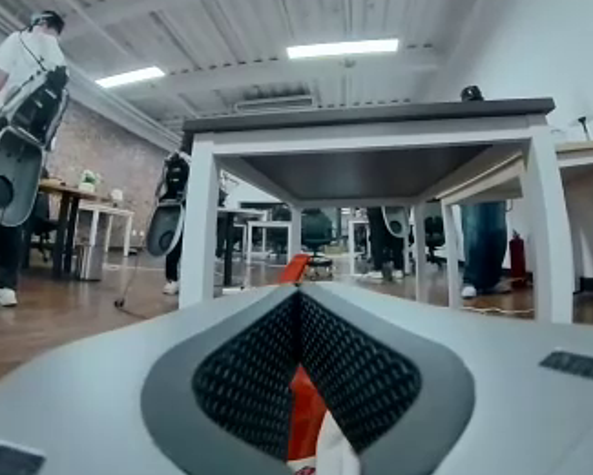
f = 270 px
From where this photo was taken, how far away is point (x=247, y=52) in metres?
Depth: 3.05 m.
Along the viewing direction, how far away is point (x=384, y=218) in metres?
The camera is 3.17 m from point (x=384, y=218).
Looking at this photo, what's the depth of point (x=407, y=156) in metres?
Approximately 0.66 m.
Tell me which of point (x=126, y=163) and point (x=393, y=234) sits nearer to the lens.
Point (x=393, y=234) is nearer the lens.
Which of point (x=196, y=163) and point (x=466, y=163) is the camera farther from?
The more distant is point (x=466, y=163).
